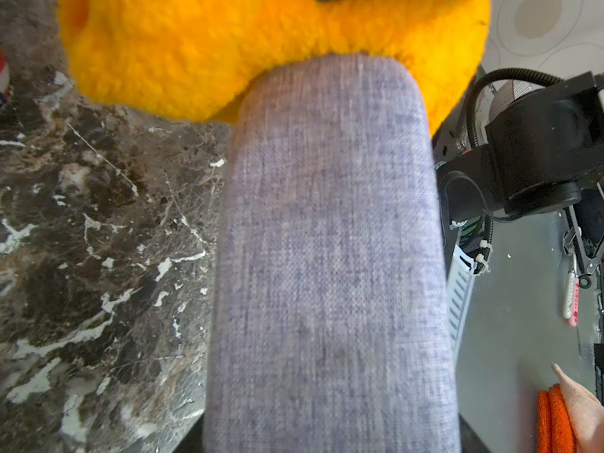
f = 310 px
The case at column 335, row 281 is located 48 millimetres from the end effector's fingertips.
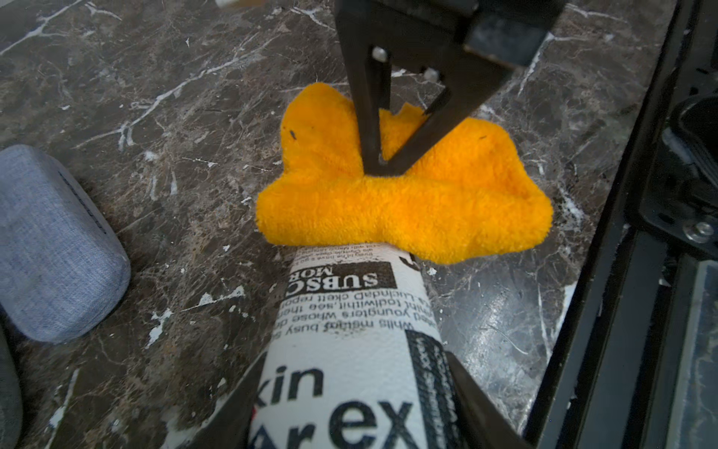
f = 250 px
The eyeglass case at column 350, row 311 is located 26 millimetres from the end effector's fingertips.
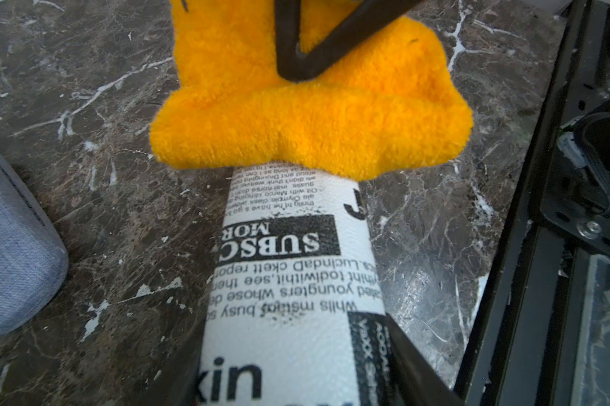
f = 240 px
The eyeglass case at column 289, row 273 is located 31 millimetres from the end effector's fingertips.
